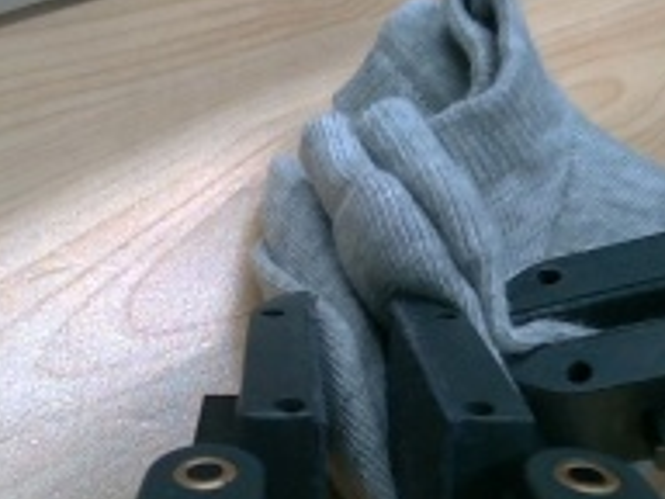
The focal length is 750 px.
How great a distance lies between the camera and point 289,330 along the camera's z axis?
90 millimetres

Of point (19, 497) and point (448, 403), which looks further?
point (19, 497)

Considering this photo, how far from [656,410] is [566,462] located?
22 millimetres

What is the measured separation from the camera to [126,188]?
0.13 meters

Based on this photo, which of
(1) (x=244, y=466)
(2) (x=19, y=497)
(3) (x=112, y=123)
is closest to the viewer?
(1) (x=244, y=466)

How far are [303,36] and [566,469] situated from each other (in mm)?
135

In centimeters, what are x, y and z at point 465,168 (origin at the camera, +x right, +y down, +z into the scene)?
(1.9, -1.1, 10.9)

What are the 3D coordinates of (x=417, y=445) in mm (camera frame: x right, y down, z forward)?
(9, 21, 80)

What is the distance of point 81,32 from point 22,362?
3.07 inches

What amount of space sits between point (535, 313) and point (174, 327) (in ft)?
0.19

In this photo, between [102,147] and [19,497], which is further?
[102,147]

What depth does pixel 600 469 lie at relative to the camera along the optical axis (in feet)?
0.22

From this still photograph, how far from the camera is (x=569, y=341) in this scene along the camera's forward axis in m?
0.09

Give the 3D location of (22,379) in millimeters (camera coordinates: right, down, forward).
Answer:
(-45, 19, 106)

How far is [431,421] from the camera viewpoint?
75mm

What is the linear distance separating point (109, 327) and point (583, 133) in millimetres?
82

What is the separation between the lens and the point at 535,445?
71 millimetres

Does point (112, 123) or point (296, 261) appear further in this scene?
point (112, 123)

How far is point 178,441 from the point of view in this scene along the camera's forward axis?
0.11 meters

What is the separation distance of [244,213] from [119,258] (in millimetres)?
26

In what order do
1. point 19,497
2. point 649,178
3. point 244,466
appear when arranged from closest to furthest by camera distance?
point 244,466, point 19,497, point 649,178

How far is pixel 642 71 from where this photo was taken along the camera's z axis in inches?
8.71

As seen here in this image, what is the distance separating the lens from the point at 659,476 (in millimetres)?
133
